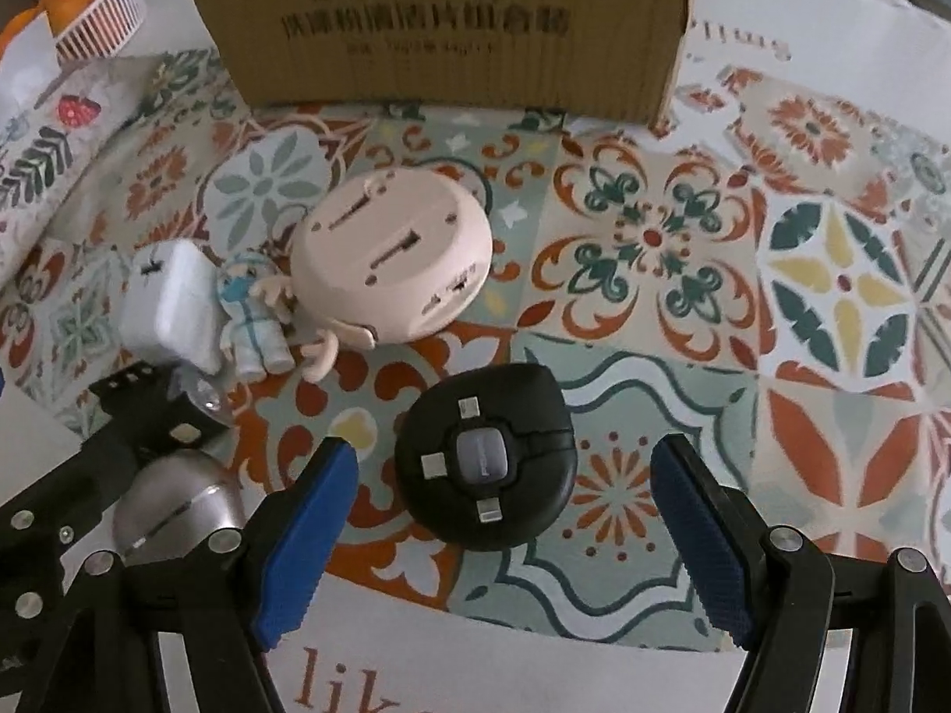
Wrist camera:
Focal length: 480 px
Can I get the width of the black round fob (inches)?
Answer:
2.0 inches.
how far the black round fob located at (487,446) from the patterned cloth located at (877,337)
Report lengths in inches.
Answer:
6.7 inches.
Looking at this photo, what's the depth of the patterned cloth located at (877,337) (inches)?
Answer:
6.3 inches.
